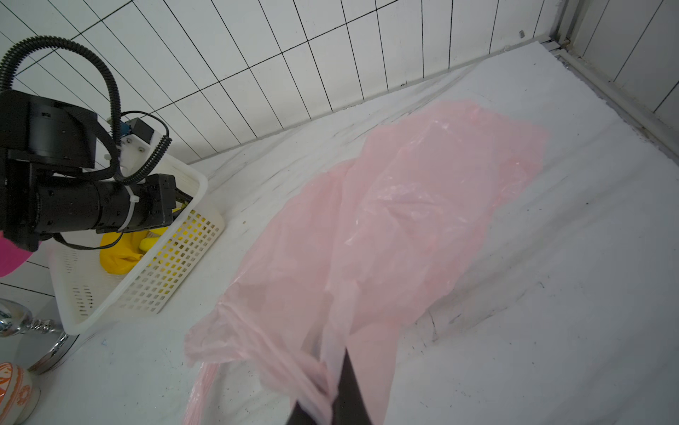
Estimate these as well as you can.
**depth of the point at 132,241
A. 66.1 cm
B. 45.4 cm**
B. 45.4 cm

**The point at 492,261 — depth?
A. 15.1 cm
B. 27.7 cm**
B. 27.7 cm

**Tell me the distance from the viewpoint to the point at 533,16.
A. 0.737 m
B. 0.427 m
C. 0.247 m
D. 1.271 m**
B. 0.427 m

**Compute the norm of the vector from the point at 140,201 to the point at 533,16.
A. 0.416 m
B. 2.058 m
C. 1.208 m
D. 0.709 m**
D. 0.709 m

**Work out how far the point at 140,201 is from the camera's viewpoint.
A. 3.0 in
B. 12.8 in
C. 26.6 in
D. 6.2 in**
B. 12.8 in

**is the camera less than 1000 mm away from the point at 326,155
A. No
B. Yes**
B. Yes

